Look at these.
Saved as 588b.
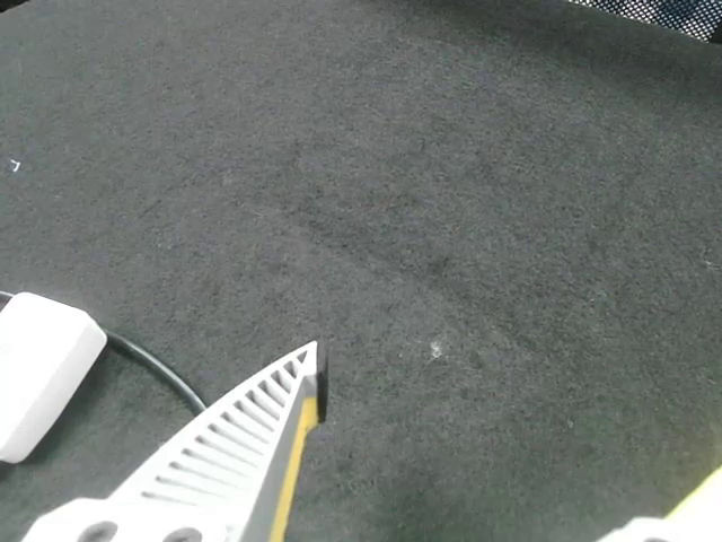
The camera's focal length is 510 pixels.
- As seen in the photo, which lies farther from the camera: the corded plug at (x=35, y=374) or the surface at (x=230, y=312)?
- The surface at (x=230, y=312) is deeper.
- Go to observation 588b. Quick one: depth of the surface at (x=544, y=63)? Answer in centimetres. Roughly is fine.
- Its depth is about 29cm.
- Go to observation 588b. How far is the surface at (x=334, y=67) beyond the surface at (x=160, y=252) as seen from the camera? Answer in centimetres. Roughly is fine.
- Just about 8cm.
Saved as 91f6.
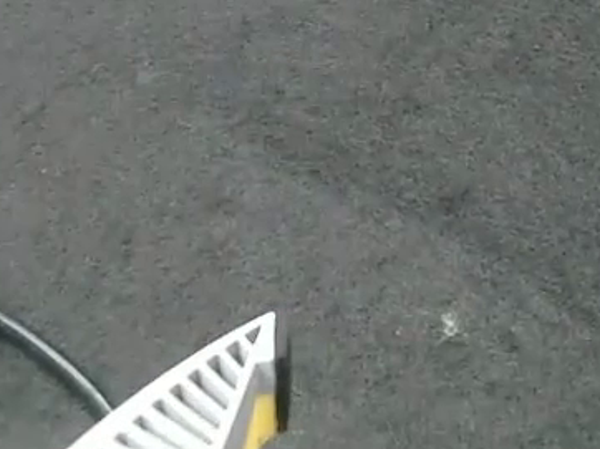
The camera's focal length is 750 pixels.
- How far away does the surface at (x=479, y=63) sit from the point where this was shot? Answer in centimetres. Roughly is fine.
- Approximately 24cm.
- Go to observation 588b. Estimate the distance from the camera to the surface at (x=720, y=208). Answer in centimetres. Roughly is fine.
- The depth is 23cm.
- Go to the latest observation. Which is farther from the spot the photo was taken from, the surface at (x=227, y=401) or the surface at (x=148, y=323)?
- The more distant is the surface at (x=148, y=323).
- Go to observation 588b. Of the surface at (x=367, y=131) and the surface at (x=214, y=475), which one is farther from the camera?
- The surface at (x=367, y=131).
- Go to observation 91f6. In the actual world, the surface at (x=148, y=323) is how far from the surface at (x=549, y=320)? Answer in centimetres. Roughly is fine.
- I get 10cm.
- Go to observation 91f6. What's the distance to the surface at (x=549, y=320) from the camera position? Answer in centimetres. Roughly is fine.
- Approximately 19cm.
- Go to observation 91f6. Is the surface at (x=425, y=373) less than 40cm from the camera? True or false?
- true
